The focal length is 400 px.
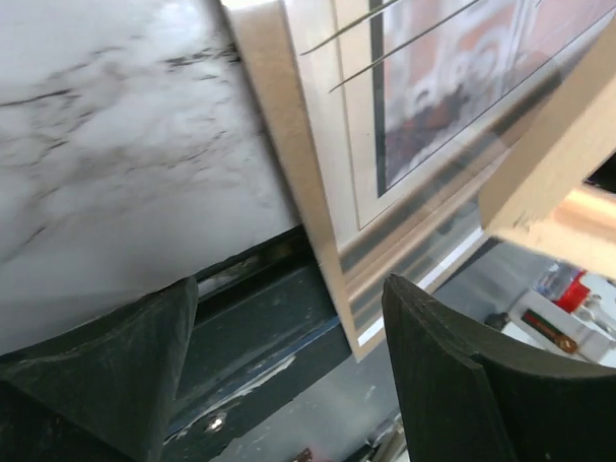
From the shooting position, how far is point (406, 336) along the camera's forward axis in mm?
114

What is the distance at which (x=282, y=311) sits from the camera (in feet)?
0.599

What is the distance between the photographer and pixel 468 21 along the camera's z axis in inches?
5.27

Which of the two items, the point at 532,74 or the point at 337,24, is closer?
the point at 337,24

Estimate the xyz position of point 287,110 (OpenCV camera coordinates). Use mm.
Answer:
(-5, -32, 105)

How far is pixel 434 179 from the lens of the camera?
0.189m

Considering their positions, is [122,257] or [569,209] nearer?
[122,257]

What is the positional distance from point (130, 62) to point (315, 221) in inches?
3.26

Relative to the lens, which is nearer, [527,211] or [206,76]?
[206,76]

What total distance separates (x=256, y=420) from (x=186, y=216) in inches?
6.68

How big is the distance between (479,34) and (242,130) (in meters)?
0.098

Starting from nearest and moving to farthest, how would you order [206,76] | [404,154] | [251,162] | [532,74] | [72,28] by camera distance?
[72,28] < [206,76] < [251,162] < [404,154] < [532,74]

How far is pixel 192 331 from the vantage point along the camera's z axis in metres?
0.147

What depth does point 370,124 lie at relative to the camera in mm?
133

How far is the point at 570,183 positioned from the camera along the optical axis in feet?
0.388

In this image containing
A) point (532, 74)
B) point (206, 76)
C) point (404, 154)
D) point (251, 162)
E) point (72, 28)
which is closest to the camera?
point (72, 28)

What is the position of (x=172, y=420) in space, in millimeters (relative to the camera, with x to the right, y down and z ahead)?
(-60, 83, 172)

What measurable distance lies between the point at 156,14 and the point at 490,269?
0.433 m

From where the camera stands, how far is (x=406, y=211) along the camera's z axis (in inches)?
7.49

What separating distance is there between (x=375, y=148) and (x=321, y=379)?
0.184m

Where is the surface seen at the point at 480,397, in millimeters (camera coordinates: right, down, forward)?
(29, 28, 67)

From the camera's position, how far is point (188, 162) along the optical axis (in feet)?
0.328

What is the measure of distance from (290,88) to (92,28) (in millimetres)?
46
